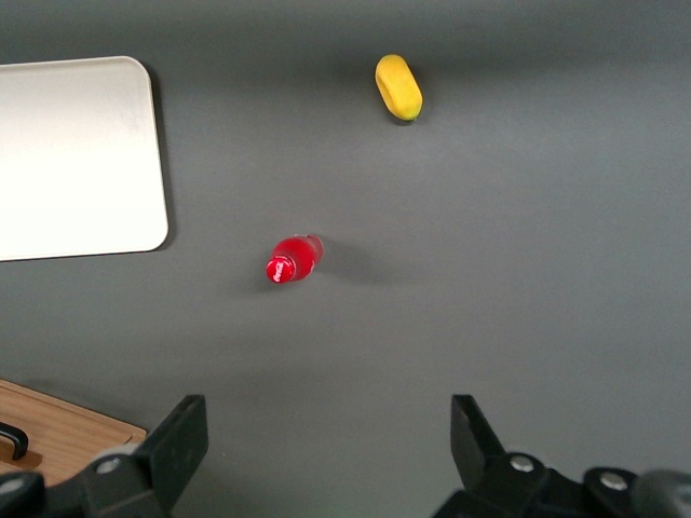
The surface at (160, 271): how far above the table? 0.0 cm
